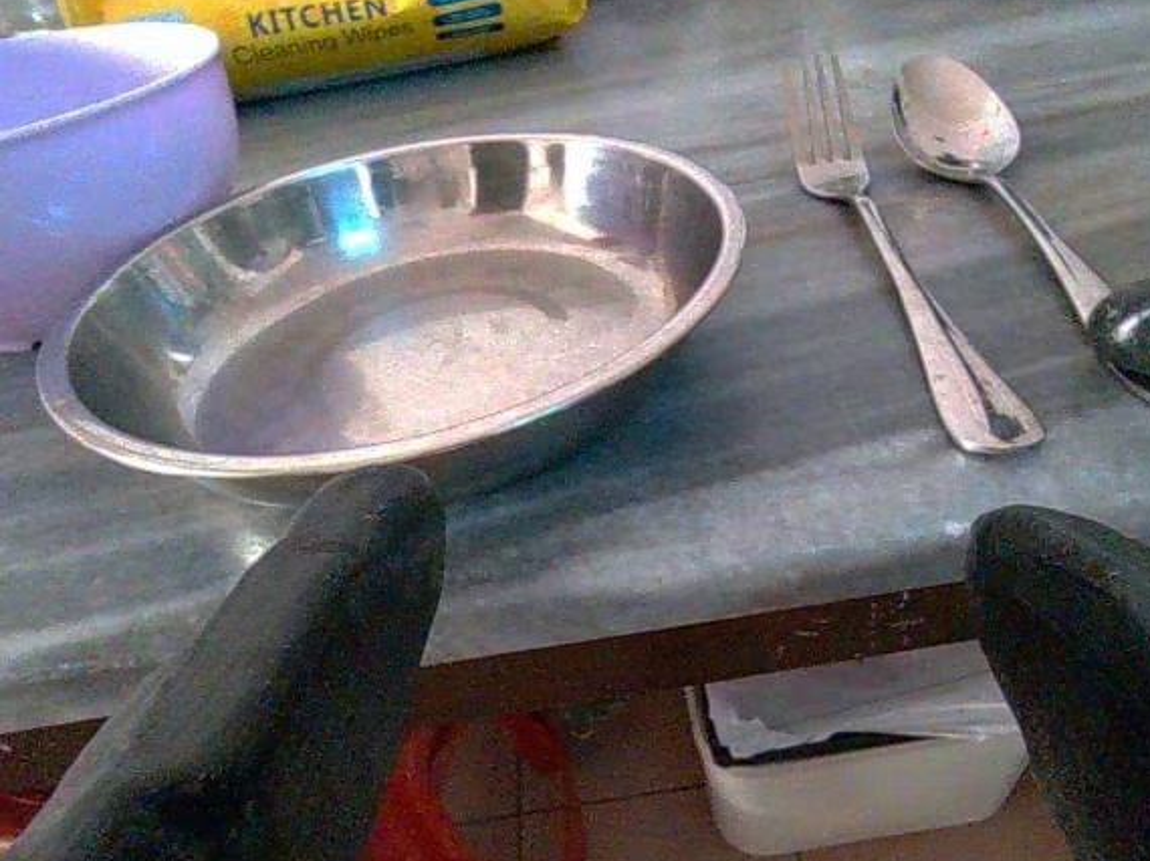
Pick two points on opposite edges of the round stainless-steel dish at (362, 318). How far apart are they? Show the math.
Physical size ≈ 15.2 cm
Opposite edges: (59, 330), (710, 306)
Size in pixels = √((710 - 59)² + (330 - 306)²) = 651 px
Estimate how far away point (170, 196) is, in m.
0.228
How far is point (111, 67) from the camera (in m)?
0.283
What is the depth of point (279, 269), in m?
0.244
